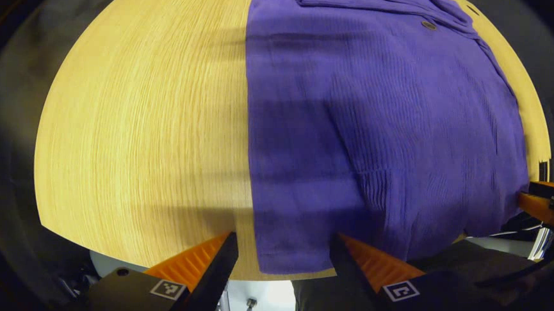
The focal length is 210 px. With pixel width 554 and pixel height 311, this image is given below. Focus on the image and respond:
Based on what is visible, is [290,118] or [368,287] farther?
[290,118]

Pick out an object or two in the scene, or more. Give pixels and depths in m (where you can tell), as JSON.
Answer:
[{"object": "purple button-up shirt", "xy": [380, 115], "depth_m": 0.161}, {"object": "dark button", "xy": [428, 25]}, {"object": "light wooden table", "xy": [142, 115], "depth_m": 0.174}]

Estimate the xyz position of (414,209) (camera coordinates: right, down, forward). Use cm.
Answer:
(12.4, 5.5, 14.9)

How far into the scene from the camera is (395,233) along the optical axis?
143mm

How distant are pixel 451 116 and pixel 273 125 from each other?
0.201 metres

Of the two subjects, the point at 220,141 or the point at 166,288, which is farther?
the point at 220,141

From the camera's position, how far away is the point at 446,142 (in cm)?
16.1

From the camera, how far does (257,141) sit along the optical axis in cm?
16.8

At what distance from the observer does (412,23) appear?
0.599 ft

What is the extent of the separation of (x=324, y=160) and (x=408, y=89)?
126 mm

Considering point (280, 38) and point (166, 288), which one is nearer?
point (166, 288)

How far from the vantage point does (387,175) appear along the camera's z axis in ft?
0.491

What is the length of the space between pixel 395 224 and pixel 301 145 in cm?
11.3

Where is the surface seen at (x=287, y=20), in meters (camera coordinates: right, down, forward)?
(0.010, -0.173, 0.182)

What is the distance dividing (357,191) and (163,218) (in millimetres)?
177

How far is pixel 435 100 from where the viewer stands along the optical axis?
0.168 meters

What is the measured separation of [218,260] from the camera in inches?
4.32

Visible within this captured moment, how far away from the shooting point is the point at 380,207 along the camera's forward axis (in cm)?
14.8
